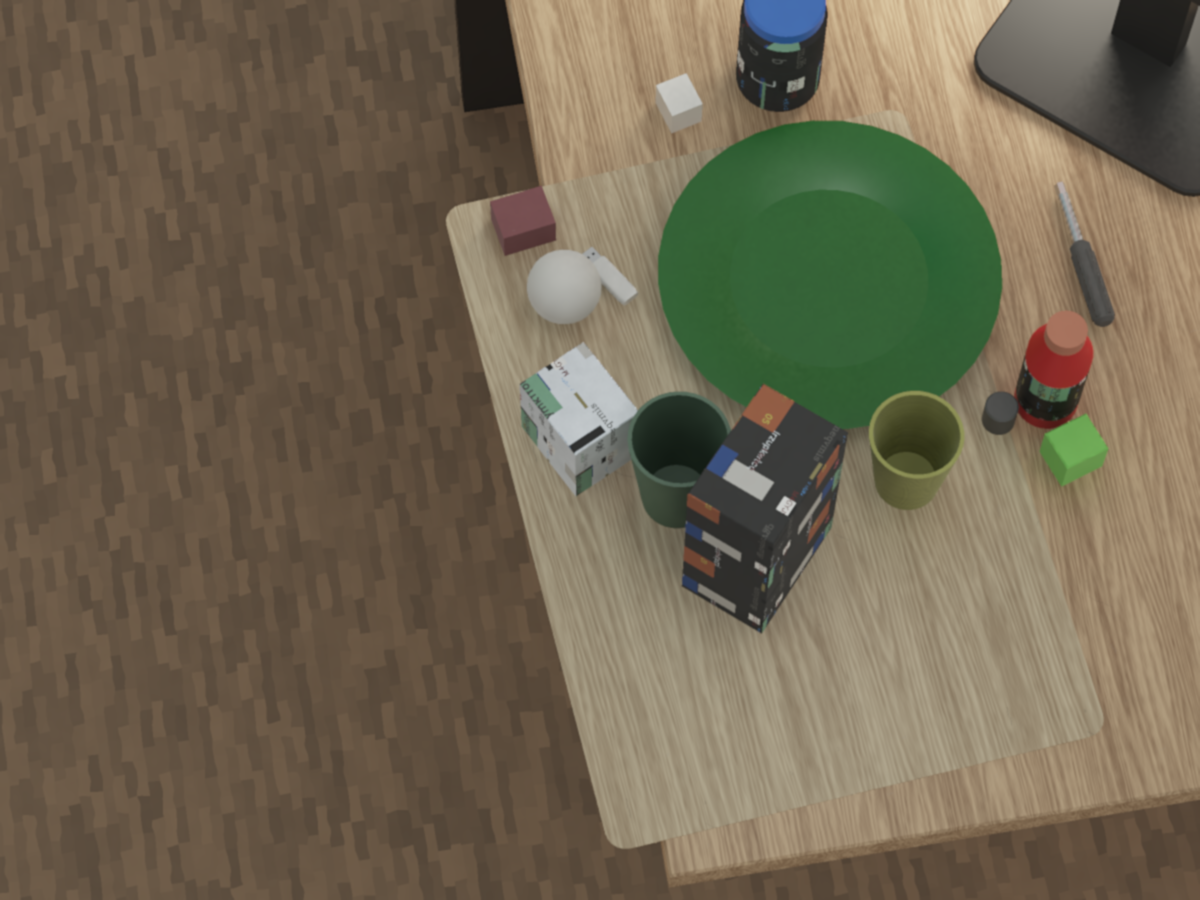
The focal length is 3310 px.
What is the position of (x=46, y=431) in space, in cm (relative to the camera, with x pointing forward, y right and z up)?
(339.3, -56.8, 1.9)

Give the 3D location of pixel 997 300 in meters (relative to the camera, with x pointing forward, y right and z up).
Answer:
(2.528, 0.304, 0.114)

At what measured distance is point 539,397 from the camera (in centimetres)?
242.4

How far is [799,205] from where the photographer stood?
2.57 metres

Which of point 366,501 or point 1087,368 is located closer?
point 1087,368

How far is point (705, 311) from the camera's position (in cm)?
252.8

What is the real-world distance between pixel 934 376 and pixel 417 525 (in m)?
0.96

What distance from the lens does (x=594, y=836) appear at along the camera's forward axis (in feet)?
10.57

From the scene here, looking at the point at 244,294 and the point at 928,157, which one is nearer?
the point at 928,157

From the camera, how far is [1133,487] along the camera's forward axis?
2483 millimetres

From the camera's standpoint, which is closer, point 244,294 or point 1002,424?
point 1002,424

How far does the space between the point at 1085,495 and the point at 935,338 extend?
16.6 cm

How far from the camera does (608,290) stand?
8.341ft

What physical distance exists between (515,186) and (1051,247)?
104.8 centimetres

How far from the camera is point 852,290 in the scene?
254.3cm

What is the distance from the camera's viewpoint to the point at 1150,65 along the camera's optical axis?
8.583 feet

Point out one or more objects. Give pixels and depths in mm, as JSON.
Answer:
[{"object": "block", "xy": [523, 220], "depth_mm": 2537}, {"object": "bottle", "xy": [1054, 371], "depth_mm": 2418}]

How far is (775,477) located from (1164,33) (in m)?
0.55
